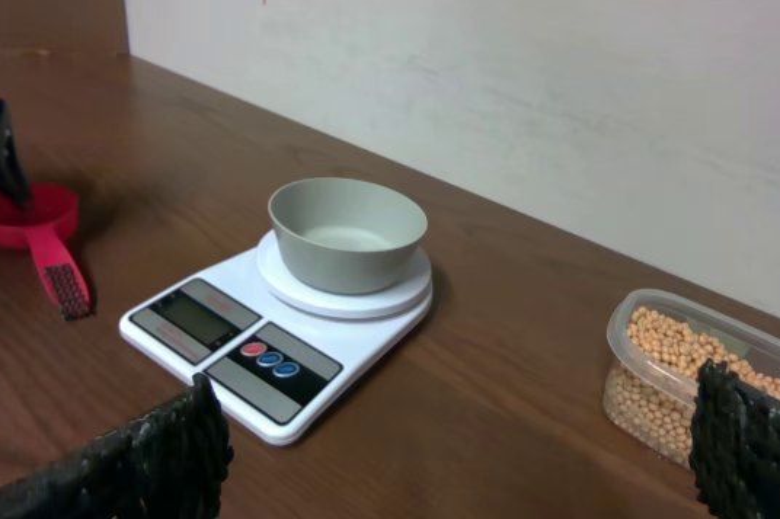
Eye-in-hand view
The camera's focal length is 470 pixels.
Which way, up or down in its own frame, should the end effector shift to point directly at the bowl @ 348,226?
Down.
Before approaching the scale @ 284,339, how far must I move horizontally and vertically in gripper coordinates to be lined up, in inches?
Left 4.5in, down 4.5in.
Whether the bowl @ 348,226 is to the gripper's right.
No.
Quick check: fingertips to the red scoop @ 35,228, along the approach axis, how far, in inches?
10.1in.
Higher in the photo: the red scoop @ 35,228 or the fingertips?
The red scoop @ 35,228.
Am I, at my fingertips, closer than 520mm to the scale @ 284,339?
Yes.
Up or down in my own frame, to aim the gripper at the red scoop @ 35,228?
Down.
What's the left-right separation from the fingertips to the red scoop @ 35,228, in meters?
Left 0.315m.
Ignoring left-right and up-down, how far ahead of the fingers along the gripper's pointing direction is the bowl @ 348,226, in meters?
0.316m.
